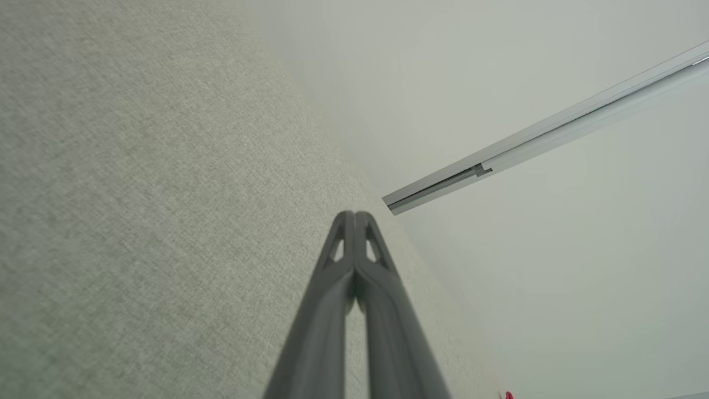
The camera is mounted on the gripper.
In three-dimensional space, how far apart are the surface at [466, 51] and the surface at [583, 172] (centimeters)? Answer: Straight line: 37.1cm.
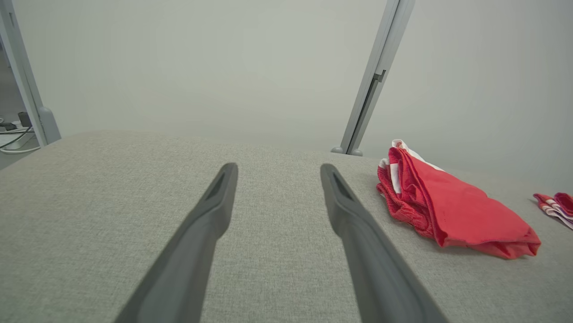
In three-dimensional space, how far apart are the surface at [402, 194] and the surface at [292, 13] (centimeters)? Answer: Straight line: 52.1cm.
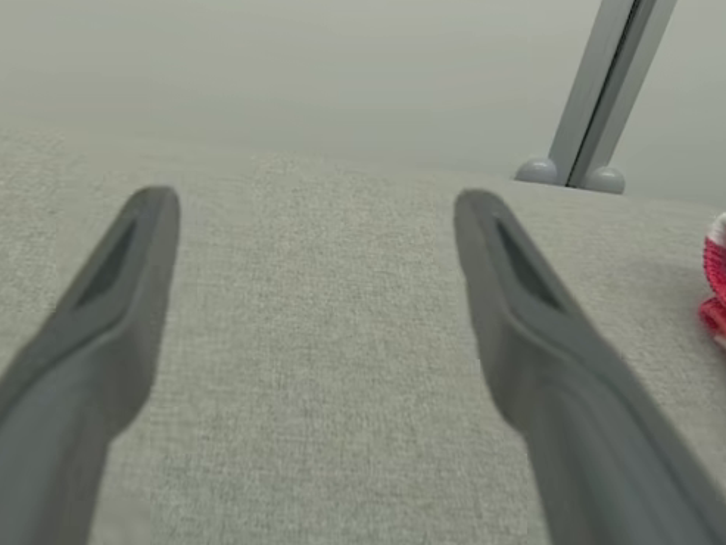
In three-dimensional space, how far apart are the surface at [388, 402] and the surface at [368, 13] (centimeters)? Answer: Straight line: 46.9cm.
